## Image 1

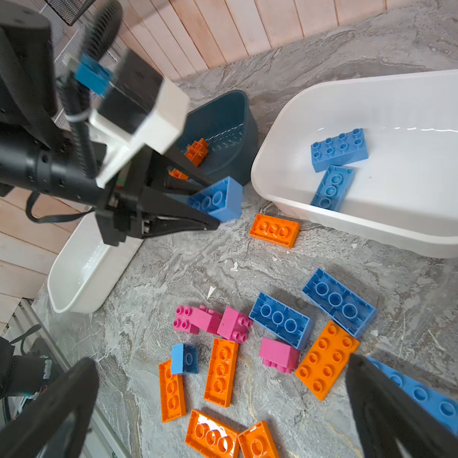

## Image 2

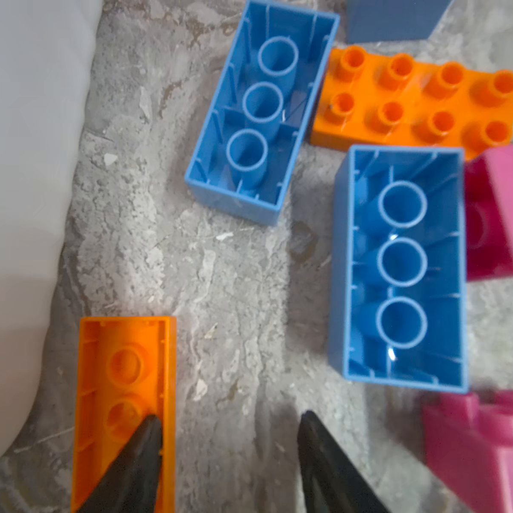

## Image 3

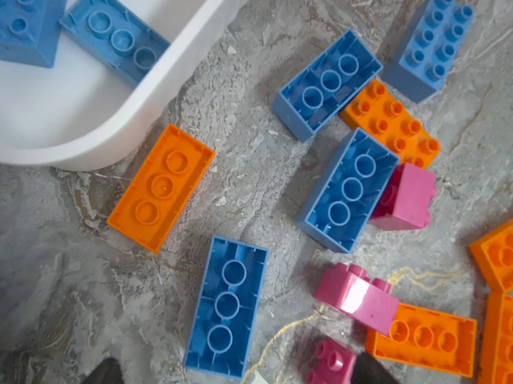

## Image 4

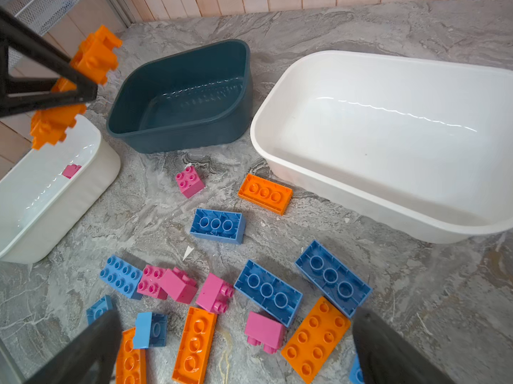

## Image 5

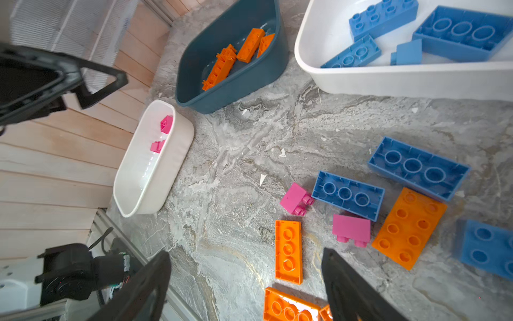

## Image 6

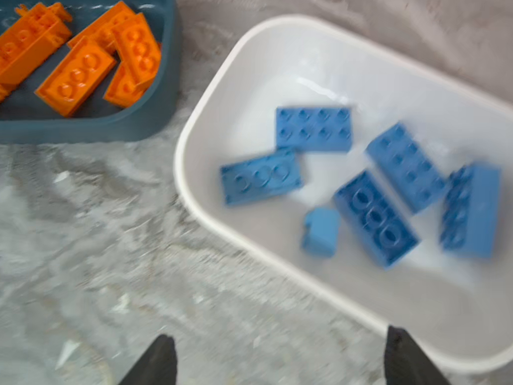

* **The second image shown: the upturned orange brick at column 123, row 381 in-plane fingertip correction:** 3.5 cm left, 1.1 cm up
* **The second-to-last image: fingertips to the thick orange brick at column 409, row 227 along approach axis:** 5.8 cm
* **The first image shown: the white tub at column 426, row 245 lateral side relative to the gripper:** Right
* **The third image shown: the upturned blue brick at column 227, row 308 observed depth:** 16.4 cm
